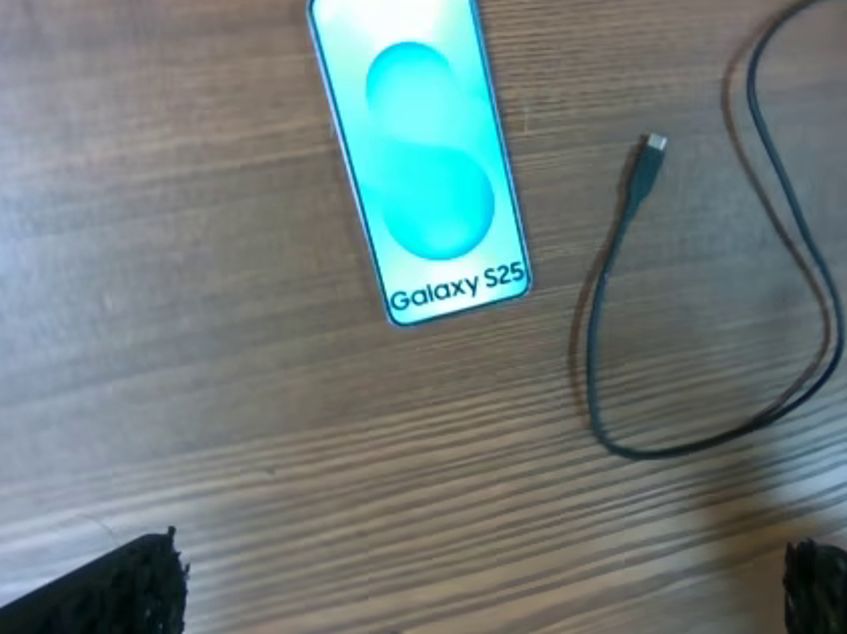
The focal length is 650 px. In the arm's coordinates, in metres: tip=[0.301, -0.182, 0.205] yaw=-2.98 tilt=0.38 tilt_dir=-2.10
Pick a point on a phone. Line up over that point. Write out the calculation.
Phone: at (397, 31)
Spot straight below the gripper: (380, 339)
Error right in the picture ~ 0.008 m
Error up in the picture ~ 0.135 m
Picture right, in the arm's axes = (cos(yaw), sin(yaw)) = (cos(-2.98), sin(-2.98)) = (-0.987, -0.161)
Picture up, in the arm's axes = (-sin(yaw), cos(yaw)) = (0.161, -0.987)
Move = error right * picture right + error up * picture up = 0.008 * (-0.987, -0.161) + 0.135 * (0.161, -0.987) = (0.014, -0.135) m
New position = tip + move = (0.301, -0.182) + (0.014, -0.135) = (0.315, -0.317) m
Distance to move = sqrt(0.014**2 + (-0.135)**2) = 0.136 m
Lined up already (within 0.02 m)? 0.136 >= 0.02, so no
